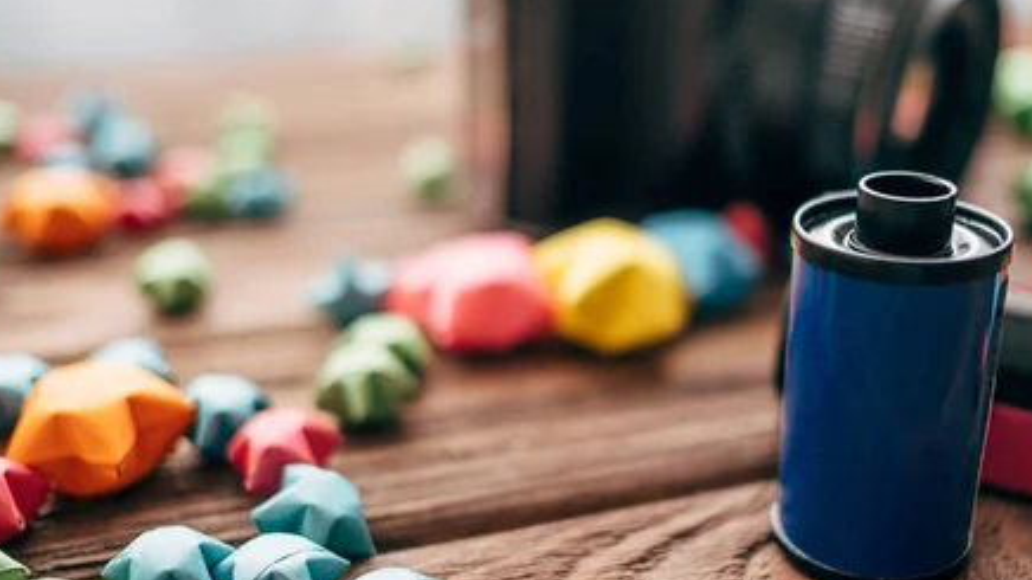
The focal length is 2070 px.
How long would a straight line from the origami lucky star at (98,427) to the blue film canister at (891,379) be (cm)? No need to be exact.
Approximately 10 centimeters.
